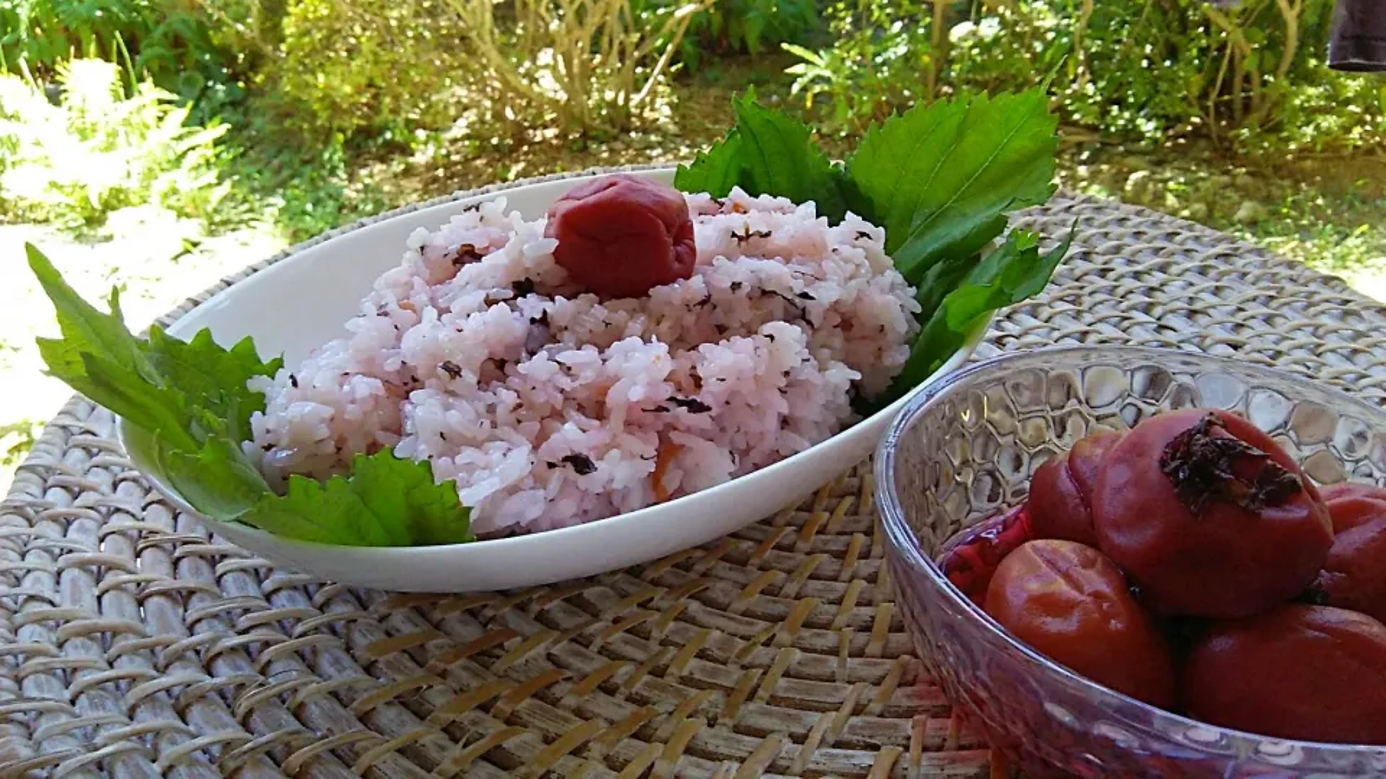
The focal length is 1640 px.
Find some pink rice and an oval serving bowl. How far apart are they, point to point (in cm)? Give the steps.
Pink rice: pixel (596, 364), depth ≈ 39.7 cm
Oval serving bowl: pixel (478, 564), depth ≈ 35.2 cm
Difference across the image ≈ 4.9 cm
Depth difference = 39.7 - 35.2 = 4.5 cm
Distance = √(difference across the image² + depth difference²) = √(4.9² + 4.5²) = 6.7 cm
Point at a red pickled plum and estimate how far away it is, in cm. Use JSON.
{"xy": [1209, 517], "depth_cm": 29.9}
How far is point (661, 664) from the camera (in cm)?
37.1
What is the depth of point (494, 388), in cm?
40.1
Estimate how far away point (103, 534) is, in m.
0.414
